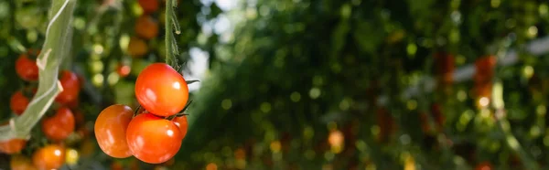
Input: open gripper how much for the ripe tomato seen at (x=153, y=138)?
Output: That'd be about 4.1 centimetres.
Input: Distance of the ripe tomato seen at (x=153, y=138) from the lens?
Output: About 62.5 centimetres from the camera.
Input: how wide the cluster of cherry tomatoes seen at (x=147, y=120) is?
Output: Around 7.8 centimetres across.
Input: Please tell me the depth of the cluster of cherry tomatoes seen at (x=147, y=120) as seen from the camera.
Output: 63.6 centimetres, roughly.
